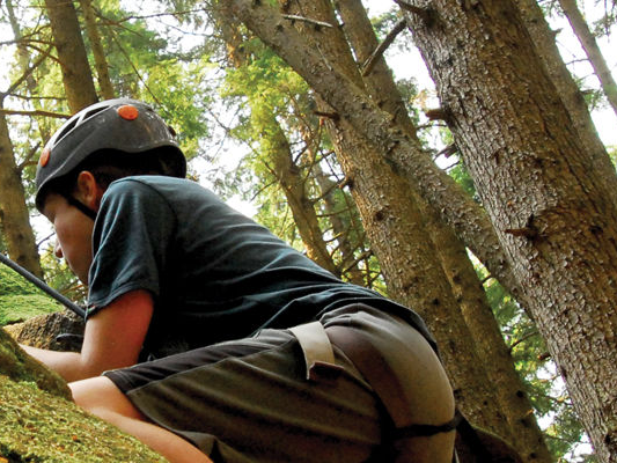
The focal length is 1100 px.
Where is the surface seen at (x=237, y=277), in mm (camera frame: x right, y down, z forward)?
(-195, 125, 3040)

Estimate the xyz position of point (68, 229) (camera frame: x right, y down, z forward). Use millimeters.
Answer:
(-786, -6, 3563)

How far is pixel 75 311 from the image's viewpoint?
4.44 metres

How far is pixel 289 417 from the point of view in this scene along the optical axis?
2.63 m

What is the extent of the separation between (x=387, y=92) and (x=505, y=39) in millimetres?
4902

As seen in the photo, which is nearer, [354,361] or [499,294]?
[354,361]

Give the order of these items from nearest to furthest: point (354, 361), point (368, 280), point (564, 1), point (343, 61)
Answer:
1. point (354, 361)
2. point (343, 61)
3. point (368, 280)
4. point (564, 1)

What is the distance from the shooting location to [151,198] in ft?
10.00

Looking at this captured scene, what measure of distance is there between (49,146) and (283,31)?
216cm

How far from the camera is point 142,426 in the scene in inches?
94.1

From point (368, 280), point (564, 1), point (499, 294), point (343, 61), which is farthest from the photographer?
point (499, 294)

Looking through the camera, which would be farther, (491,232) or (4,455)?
(491,232)

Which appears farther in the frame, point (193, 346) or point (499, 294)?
point (499, 294)

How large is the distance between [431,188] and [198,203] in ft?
8.35

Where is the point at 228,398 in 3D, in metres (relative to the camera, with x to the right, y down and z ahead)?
(-0.18, 0.39, 2.55)

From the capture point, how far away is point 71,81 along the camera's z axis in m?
8.41

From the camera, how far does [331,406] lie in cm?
268

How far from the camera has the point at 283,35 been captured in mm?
5734

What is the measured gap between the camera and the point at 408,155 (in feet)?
18.2

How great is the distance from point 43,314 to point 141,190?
2213 mm

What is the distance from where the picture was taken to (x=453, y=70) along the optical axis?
5098 millimetres

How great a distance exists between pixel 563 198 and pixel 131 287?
2.53m

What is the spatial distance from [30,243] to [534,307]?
21.2 feet
